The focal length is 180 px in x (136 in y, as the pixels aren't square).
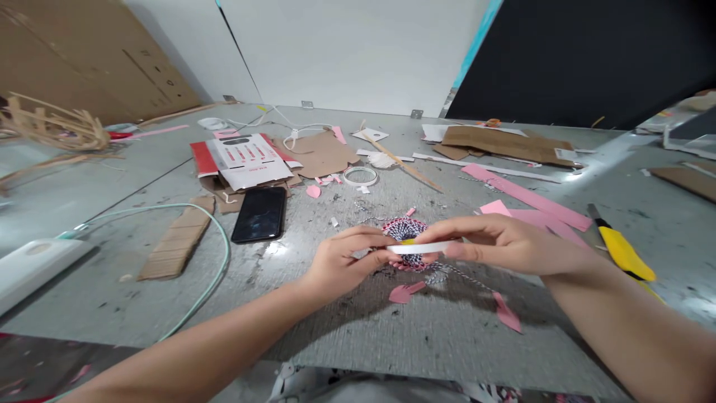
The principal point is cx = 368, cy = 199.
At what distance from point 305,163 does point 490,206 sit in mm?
467

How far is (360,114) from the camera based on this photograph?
808 mm

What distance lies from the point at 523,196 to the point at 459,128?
0.40 m

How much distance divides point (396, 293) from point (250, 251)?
9.70 inches

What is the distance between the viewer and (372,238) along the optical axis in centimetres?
20.2

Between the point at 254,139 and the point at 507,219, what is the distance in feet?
2.06

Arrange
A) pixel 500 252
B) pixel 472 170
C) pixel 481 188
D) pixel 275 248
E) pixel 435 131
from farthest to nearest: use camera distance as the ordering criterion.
pixel 435 131 → pixel 472 170 → pixel 481 188 → pixel 275 248 → pixel 500 252

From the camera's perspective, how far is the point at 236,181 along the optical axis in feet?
1.27

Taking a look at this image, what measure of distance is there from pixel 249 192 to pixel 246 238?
0.442 feet

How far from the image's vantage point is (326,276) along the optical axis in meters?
0.19

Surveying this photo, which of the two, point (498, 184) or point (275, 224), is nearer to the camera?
point (275, 224)

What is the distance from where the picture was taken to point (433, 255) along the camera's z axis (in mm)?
182

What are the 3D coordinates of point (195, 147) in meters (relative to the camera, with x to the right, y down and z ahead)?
(-0.449, -0.181, 0.459)

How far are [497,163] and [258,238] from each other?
681 millimetres

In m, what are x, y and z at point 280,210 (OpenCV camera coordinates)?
(-0.173, 0.027, 0.346)

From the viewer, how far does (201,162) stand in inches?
16.40

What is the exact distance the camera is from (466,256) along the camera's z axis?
0.16 m

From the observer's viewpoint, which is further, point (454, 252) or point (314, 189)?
point (314, 189)

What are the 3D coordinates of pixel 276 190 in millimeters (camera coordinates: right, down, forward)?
(-198, -28, 382)

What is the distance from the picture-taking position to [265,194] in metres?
0.37

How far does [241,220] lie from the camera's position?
1.067 ft

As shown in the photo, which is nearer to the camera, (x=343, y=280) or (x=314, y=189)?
(x=343, y=280)

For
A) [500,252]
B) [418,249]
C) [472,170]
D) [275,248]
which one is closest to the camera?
[500,252]
